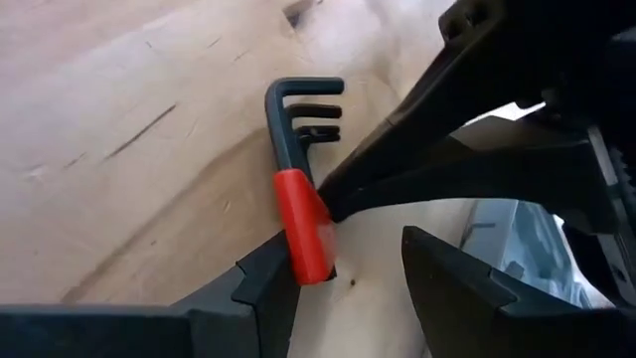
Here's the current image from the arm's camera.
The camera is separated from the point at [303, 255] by 8.5 cm.
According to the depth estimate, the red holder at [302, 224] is 8.7 cm from the camera.
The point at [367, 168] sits 10.0 cm from the camera.
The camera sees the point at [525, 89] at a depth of 8.1 cm.
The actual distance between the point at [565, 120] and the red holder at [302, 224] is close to 7.3 cm.
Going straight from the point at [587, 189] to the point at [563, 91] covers 2.7 cm.
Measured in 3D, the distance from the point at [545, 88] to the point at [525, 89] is 0.5 cm.
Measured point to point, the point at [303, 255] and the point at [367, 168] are 3.4 cm apart.
